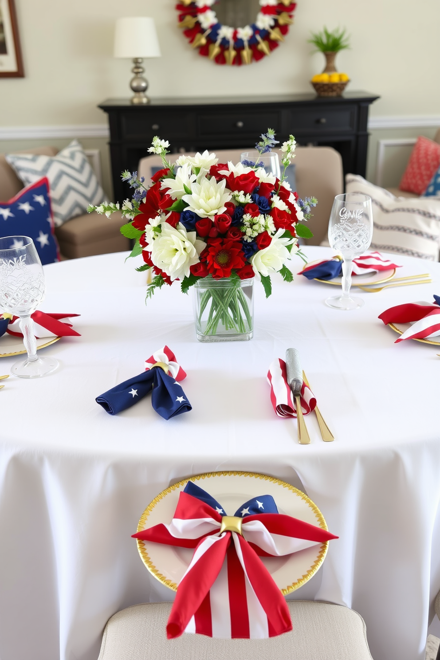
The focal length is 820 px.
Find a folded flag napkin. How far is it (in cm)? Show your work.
Pixel: (230, 564)
Edges: (226, 638), (242, 505)
Size in pixels = √((242 − 226)² + (638 − 505)²) = 134 px
True size ≈ 20.4 cm
Distance = focal length × true size / size in pixels = 820 × 20.4 / 134 = 124.8 cm
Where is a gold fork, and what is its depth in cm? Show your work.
Pixel: (320, 420)
Edges: (303, 371), (330, 441)
Size in pixels = √((330 − 303)² + (441 − 371)²) = 75 px
True size ≈ 12.7 cm
Distance = focal length × true size / size in pixels = 820 × 12.7 / 75 = 138.9 cm
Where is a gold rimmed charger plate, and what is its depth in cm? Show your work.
Pixel: (231, 501)
Edges: (139, 524), (326, 526)
Size in pixels = √((326 − 139)² + (526 − 524)²) = 187 px
True size ≈ 30.4 cm
Distance = focal length × true size / size in pixels = 820 × 30.4 / 187 = 133.3 cm
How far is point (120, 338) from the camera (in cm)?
172.9
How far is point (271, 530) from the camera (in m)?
1.286
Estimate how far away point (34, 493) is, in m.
1.443
